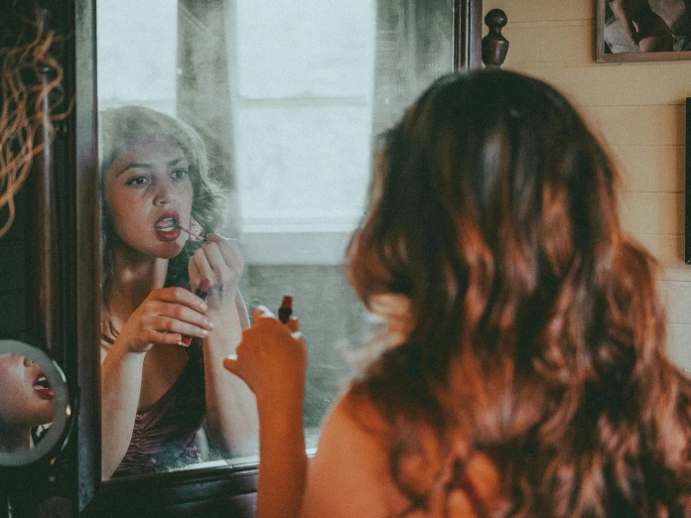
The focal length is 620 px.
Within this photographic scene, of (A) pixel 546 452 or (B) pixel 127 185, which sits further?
(B) pixel 127 185

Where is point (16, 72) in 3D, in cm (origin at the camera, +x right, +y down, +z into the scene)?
(-39, -22, 72)

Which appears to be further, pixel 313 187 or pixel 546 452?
pixel 313 187

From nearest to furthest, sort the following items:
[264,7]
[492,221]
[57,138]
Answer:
1. [492,221]
2. [57,138]
3. [264,7]

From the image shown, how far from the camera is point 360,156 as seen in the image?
3.14 feet

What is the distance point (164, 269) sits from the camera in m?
0.87

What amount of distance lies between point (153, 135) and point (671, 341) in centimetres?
116

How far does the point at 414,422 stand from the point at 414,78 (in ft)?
1.90

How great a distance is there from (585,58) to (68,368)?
3.89ft

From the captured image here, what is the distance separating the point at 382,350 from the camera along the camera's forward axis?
25.9 inches

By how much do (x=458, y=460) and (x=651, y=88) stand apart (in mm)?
1067

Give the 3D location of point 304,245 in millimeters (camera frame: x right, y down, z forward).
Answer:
(-63, -20, 943)

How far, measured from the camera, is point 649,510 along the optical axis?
0.68m

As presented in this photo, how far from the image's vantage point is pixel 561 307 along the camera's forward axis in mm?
622

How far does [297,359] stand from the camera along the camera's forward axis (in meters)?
0.78

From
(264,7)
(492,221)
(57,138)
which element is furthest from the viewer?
(264,7)

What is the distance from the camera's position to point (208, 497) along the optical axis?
0.88 metres

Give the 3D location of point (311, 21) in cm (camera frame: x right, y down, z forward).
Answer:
(-5, -35, 92)

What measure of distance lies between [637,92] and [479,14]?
546 millimetres

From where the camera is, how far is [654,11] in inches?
52.1

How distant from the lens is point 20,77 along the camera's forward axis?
724mm

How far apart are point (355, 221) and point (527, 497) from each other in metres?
0.48

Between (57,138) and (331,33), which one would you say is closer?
(57,138)
